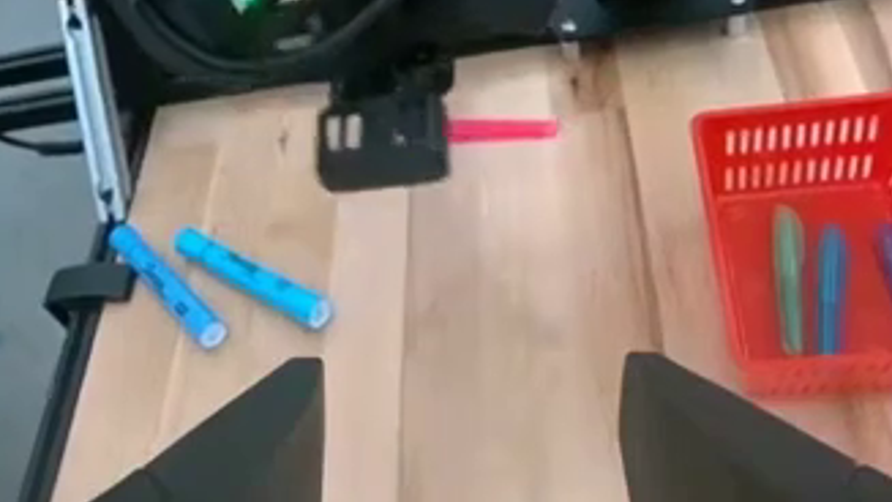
distance left right from fingers to the marker at pixel (x=230, y=266)? In mm, please.
112mm left
Approach-axis distance from fingertips to the marker at pixel (x=230, y=266), please. In mm, please.
403mm
